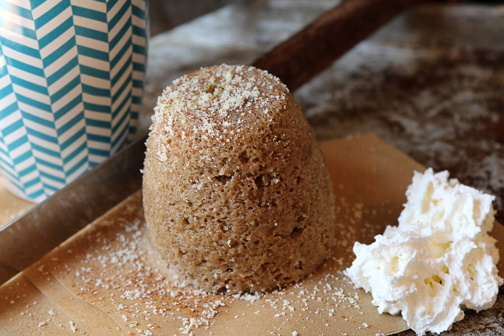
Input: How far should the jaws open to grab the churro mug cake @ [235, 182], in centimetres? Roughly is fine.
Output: 7 centimetres
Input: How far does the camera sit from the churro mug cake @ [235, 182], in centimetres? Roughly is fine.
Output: 30 centimetres
